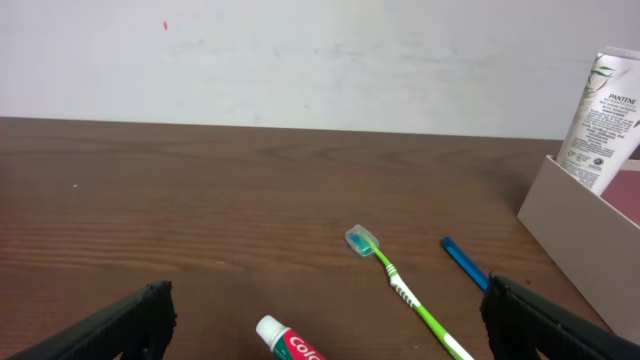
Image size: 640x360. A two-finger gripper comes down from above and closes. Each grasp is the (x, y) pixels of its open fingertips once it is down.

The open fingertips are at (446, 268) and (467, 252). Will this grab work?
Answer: Yes

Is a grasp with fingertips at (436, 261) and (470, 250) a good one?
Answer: Yes

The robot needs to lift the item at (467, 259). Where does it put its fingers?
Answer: [[443, 265], [474, 257]]

